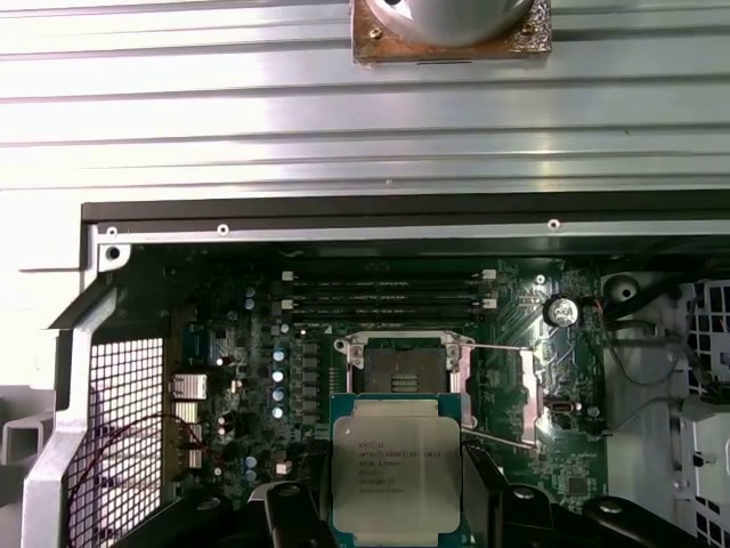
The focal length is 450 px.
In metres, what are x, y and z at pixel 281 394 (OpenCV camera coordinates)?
(-0.060, 0.082, 0.326)

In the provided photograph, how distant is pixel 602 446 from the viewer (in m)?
0.32

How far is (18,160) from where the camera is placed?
0.39 m

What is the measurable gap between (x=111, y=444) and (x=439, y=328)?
21.9 cm

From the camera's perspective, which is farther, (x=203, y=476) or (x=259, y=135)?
(x=259, y=135)

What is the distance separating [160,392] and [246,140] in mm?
208

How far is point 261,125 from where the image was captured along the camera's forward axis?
0.37 metres

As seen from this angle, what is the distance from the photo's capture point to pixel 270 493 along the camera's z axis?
106mm

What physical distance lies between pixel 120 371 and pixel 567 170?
0.35 meters

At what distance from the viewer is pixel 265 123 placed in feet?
1.23

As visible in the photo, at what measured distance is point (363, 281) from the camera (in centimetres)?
33.6

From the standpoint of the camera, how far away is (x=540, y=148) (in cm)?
35.9

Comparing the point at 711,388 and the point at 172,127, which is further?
the point at 172,127

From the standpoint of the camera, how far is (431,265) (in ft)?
1.09

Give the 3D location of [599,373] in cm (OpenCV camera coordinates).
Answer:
(16.9, 6.7, 32.2)

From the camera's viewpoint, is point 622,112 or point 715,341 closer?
point 715,341

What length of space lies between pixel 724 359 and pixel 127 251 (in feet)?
1.16

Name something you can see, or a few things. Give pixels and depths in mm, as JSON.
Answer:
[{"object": "cpu", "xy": [395, 475], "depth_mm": 149}]
